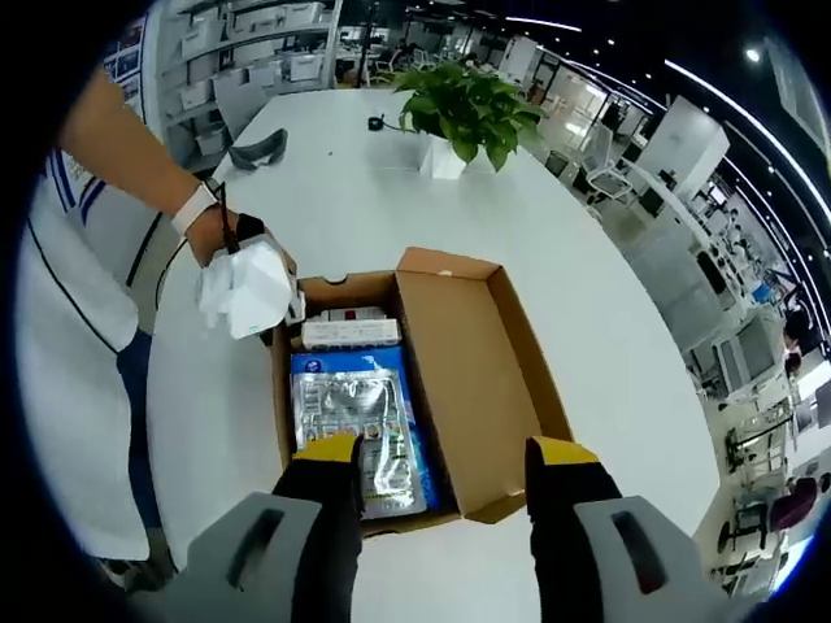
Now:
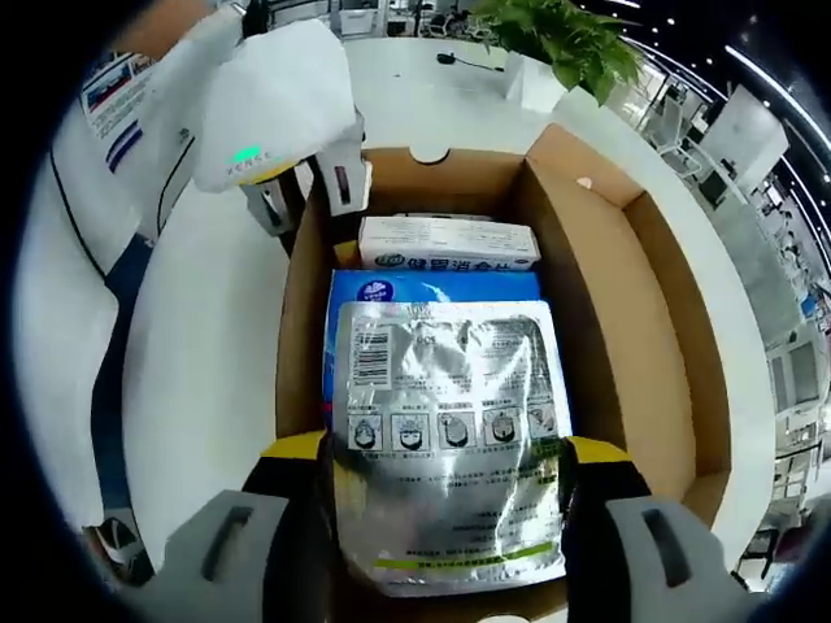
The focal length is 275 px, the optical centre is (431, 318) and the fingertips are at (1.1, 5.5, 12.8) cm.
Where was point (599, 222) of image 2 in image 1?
[454, 301]
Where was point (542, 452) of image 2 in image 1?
[393, 442]
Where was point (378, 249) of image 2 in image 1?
[312, 342]
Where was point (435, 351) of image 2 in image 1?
[340, 395]
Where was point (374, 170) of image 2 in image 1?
[306, 294]
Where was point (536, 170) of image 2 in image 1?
[400, 281]
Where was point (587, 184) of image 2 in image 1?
[448, 274]
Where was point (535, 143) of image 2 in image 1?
[402, 259]
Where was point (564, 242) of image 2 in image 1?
[409, 330]
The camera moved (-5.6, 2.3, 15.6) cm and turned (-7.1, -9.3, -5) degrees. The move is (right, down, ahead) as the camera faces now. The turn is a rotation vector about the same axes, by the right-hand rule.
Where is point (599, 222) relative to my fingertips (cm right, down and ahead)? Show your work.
In image 1: (454, 301)
Lens distortion: too large to triangulate
Depth ≈ 18.2 cm
Right of the camera ≈ 13.5 cm
Down from the camera ≈ -7.7 cm
Offset = (right, down, depth) - fingertips = (13.5, -7.7, 18.2) - (1.1, 5.5, 12.8) = (12.4, -13.2, 5.4) cm
Between the fingers? no
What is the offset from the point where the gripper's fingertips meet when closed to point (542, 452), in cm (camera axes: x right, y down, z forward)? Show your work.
In image 1: (393, 442)
Lens distortion: too large to triangulate
Depth ≈ 11.5 cm
Right of the camera ≈ 5.4 cm
Down from the camera ≈ 6.6 cm
Offset = (right, down, depth) - fingertips = (5.4, 6.6, 11.5) - (1.1, 5.5, 12.8) = (4.3, 1.1, -1.3) cm
Between the fingers? maybe
